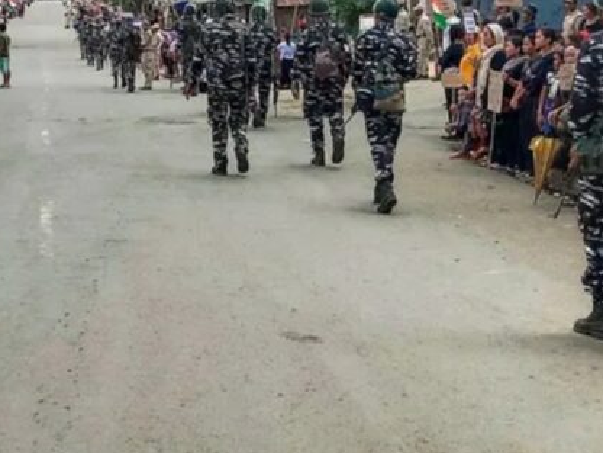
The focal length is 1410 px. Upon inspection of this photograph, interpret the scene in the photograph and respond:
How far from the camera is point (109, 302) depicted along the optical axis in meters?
9.33

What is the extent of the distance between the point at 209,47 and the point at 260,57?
3.76 meters

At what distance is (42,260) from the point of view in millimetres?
10944

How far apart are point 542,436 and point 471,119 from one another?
1271cm

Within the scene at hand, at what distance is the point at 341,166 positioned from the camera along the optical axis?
17.9 m

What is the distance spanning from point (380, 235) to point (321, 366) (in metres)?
4.78

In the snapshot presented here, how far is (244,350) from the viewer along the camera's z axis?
26.2ft

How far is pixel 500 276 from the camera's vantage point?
10.5m

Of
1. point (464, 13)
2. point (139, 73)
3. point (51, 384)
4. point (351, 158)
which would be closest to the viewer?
point (51, 384)

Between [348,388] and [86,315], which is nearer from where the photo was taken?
[348,388]

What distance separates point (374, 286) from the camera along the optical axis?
9990 mm

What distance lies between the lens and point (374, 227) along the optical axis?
12820 millimetres

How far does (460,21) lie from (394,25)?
9.74 metres

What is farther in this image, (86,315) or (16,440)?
(86,315)

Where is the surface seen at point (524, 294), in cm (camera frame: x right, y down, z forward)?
(157, 48, 986)

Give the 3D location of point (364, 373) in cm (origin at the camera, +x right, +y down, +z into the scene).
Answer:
(34, 78, 749)

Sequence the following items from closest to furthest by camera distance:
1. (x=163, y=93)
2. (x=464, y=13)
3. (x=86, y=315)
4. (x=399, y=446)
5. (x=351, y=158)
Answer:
1. (x=399, y=446)
2. (x=86, y=315)
3. (x=351, y=158)
4. (x=464, y=13)
5. (x=163, y=93)

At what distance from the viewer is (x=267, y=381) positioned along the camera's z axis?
731 cm

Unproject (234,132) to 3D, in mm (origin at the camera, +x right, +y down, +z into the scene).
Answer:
(-793, -1103, 16717)

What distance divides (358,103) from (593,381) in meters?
7.13

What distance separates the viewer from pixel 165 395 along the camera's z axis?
7033 millimetres

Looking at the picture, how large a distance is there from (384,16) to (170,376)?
726 cm

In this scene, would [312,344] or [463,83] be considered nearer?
[312,344]
